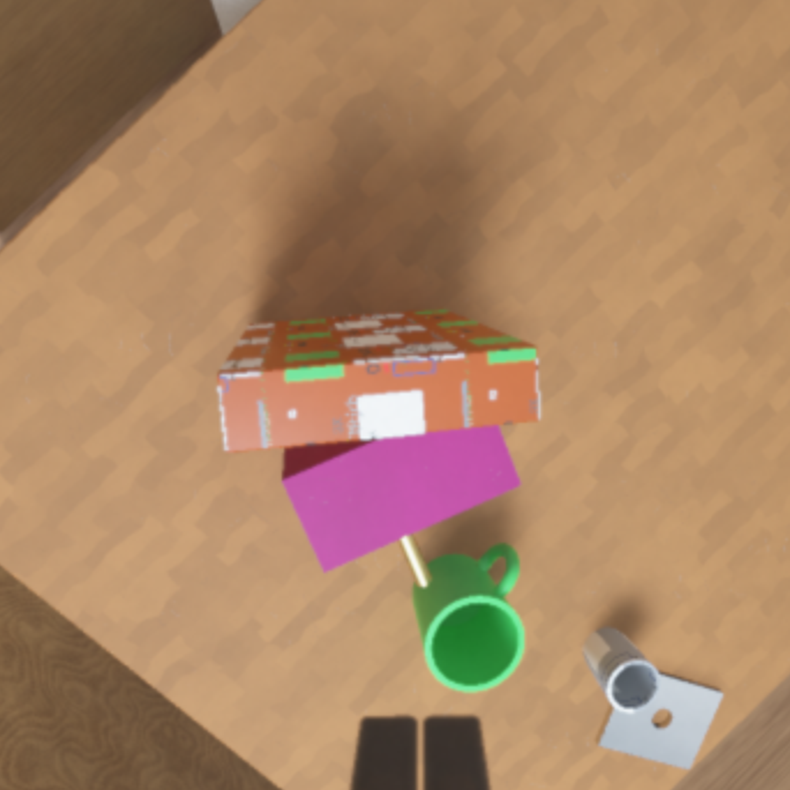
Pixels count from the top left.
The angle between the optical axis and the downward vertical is 13°.
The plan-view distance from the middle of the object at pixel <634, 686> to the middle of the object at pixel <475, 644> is 144 millimeters.
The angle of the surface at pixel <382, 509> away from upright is 90°.
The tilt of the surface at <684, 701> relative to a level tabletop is 1°.
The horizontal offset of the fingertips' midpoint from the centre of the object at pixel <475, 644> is 213 millimeters.
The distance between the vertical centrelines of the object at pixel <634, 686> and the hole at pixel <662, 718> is 83 millimeters.
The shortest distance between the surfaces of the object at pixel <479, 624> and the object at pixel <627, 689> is 88 millimeters.
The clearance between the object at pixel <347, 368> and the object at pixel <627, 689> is 264 millimeters.
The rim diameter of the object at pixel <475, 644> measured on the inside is 62 millimeters.
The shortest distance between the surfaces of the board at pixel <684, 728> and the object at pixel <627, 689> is 6 millimeters.
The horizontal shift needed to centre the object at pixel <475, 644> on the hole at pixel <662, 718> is 221 millimeters.
